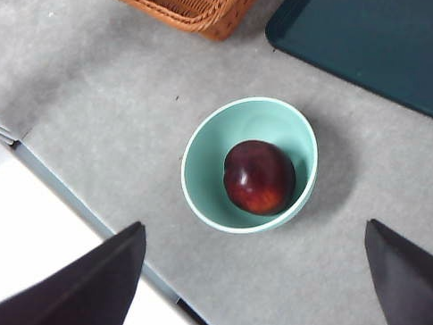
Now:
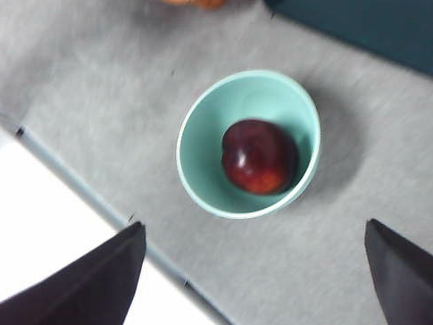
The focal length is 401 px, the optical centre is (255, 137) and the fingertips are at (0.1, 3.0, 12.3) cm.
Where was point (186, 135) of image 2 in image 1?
[191, 153]
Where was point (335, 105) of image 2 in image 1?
[330, 133]
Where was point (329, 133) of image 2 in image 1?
[324, 159]
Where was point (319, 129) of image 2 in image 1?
[316, 153]
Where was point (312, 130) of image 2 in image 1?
[310, 154]
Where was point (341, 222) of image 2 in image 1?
[333, 243]
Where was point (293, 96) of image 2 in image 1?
[293, 121]
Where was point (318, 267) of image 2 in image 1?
[310, 286]
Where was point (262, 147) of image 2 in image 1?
[263, 167]
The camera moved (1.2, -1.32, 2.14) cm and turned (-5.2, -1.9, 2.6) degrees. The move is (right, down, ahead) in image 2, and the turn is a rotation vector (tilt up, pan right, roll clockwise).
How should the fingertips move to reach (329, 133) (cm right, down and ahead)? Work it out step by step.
Same point in image 1: (324, 159)
Lens distortion: small
Without the rotation = (324, 159) rotated by (5.2, 1.9, -2.6) degrees = (338, 119)
Shift in y = 119 - 133 = -14 px
Pixels from centre = 119 - 137 = -18 px
Depth = (focal length * move down - pixels from centre * move ahead) / shift = (401 * (-1.32) - (-18) * 2.14) / (-14) = (-529.32 - (-38.52)) / (-14) = -490.8 / (-14) = 35.1 cm
Right of the camera = (x - centre x) * depth / focal length = (329 - 255) * 35.1 / 401 = 6.5 cm
Down from the camera = (y - centre y) * depth / focal length = (133 - 137) * 35.1 / 401 = -0.4 cm
Offset = (right, down, depth) - fingertips = (6.5, -0.4, 35.1) - (0.1, 3.0, 12.3) = (6.4, -3.4, 22.8) cm
Between the fingers? no
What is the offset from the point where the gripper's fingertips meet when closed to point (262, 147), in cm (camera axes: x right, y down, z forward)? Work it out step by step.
Same point in image 1: (263, 167)
Lens distortion: small
Without the rotation = (263, 167) rotated by (5.2, 1.9, -2.6) degrees = (277, 130)
Shift in y = 130 - 147 = -17 px
Pixels from centre = 130 - 137 = -7 px
Depth = (focal length * move down - pixels from centre * move ahead) / shift = (401 * (-1.32) - (-7) * 2.14) / (-17) = (-529.32 - (-14.98)) / (-17) = -514.34 / (-17) = 30.3 cm
Right of the camera = (x - centre x) * depth / focal length = (262 - 255) * 30.3 / 401 = 0.5 cm
Down from the camera = (y - centre y) * depth / focal length = (147 - 137) * 30.3 / 401 = 0.8 cm
Offset = (right, down, depth) - fingertips = (0.5, 0.8, 30.3) - (0.1, 3.0, 12.3) = (0.4, -2.2, 18.0) cm
Between the fingers? no
